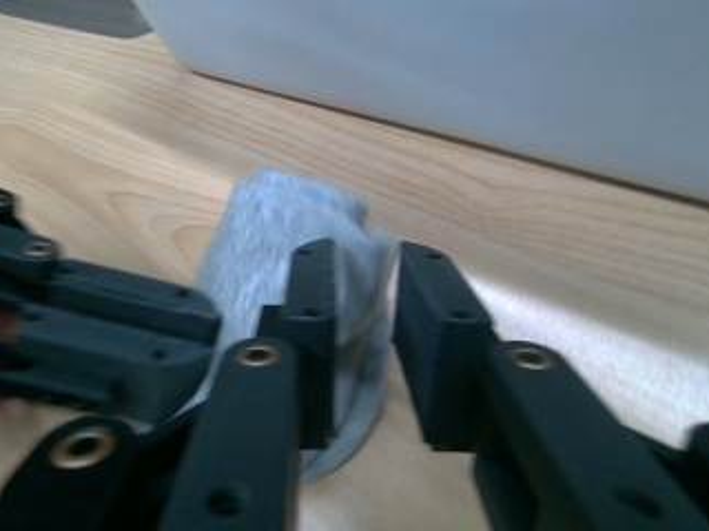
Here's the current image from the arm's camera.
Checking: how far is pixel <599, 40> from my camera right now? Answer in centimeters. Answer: 11.0 cm from the camera.
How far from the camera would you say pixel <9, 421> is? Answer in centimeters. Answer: 15.2 cm.
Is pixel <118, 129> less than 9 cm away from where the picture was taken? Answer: no
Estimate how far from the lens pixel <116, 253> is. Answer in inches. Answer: Estimated at 7.1 in.
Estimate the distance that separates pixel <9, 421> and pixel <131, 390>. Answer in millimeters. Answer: About 89 mm, straight-line.
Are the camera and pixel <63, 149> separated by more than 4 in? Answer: yes
